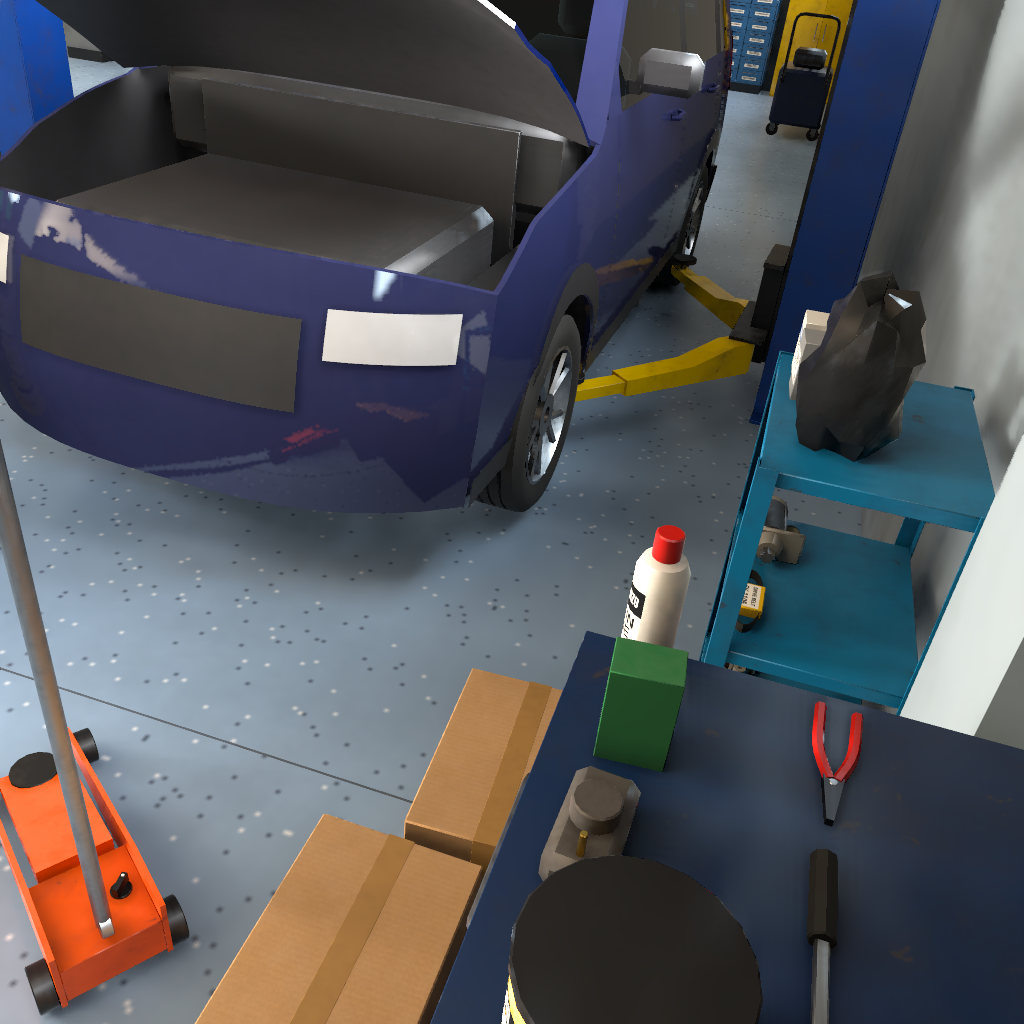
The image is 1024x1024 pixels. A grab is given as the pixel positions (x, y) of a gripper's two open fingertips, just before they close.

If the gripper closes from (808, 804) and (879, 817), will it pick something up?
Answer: No

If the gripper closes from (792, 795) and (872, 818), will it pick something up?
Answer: No

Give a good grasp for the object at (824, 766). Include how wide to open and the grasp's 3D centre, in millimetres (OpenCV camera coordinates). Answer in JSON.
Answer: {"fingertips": [[794, 740], [870, 776]], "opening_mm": 89, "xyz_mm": [370, 285, 1092]}

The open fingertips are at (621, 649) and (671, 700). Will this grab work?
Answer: No

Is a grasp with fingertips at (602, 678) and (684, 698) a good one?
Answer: Yes

